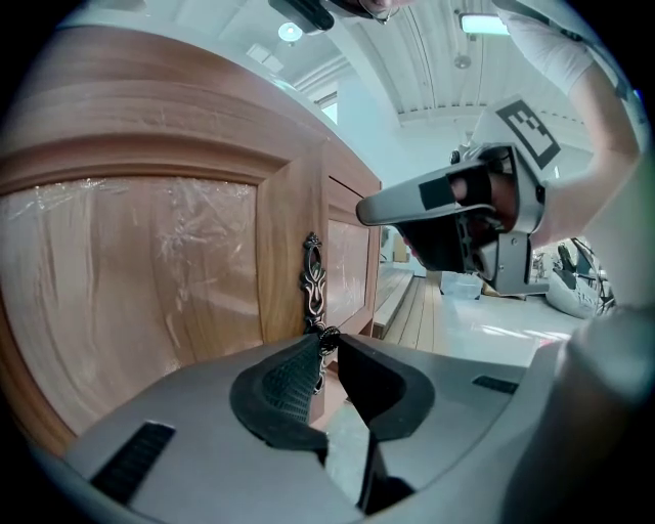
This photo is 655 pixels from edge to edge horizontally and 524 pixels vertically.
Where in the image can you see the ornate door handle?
(311, 276)

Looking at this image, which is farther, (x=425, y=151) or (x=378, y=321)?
(x=425, y=151)

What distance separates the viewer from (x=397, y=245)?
2257mm

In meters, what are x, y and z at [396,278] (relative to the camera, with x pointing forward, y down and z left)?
(1.581, 0.160, -0.769)

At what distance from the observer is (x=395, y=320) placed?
94.5cm

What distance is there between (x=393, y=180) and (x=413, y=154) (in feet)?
1.83

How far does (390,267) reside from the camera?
214.8 cm

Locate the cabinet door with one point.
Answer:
(154, 287)

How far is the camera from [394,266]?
2.24 m

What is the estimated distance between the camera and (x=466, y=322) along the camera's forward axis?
0.95m

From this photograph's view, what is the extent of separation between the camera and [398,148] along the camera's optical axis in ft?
6.80

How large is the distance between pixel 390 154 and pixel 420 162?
0.51 meters

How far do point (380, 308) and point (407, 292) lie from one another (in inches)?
30.01

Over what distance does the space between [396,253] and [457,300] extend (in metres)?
1.11

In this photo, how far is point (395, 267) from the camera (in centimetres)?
222.9

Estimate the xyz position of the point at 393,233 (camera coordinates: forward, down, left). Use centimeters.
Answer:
(226.4, -46.8, -105.7)

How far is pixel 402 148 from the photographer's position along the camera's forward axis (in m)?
2.04
